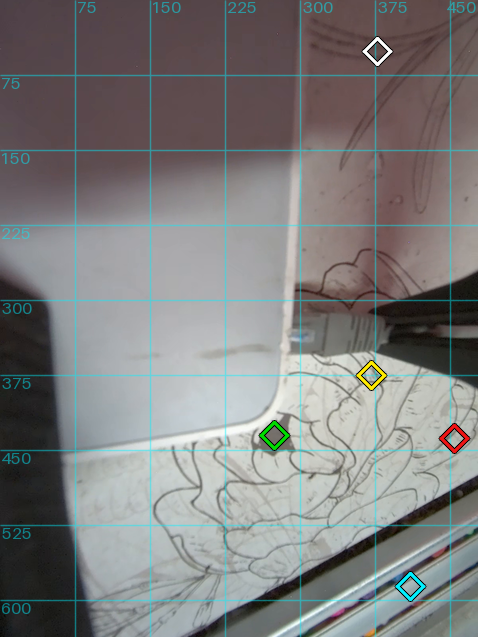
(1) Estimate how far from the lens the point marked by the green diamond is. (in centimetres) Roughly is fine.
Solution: 9 centimetres
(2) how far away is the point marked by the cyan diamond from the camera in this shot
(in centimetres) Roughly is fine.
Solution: 14 centimetres
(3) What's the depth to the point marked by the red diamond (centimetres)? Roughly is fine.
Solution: 13 centimetres
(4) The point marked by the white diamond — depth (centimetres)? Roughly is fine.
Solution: 8 centimetres
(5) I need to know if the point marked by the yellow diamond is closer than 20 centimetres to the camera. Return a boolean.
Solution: True
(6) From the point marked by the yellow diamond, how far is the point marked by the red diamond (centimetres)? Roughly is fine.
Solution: 7 centimetres
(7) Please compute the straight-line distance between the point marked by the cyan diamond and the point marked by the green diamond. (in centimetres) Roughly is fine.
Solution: 14 centimetres
